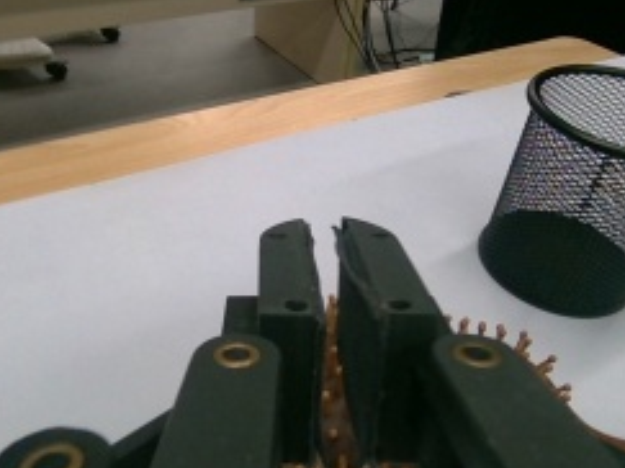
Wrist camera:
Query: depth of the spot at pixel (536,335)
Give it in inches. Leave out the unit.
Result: 11.2
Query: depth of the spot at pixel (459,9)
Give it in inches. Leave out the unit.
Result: 58.4
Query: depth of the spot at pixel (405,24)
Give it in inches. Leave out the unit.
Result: 80.0
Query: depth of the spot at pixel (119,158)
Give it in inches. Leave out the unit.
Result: 15.7
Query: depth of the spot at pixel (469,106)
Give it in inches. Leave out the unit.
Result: 18.5
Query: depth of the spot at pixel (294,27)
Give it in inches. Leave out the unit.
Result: 75.4
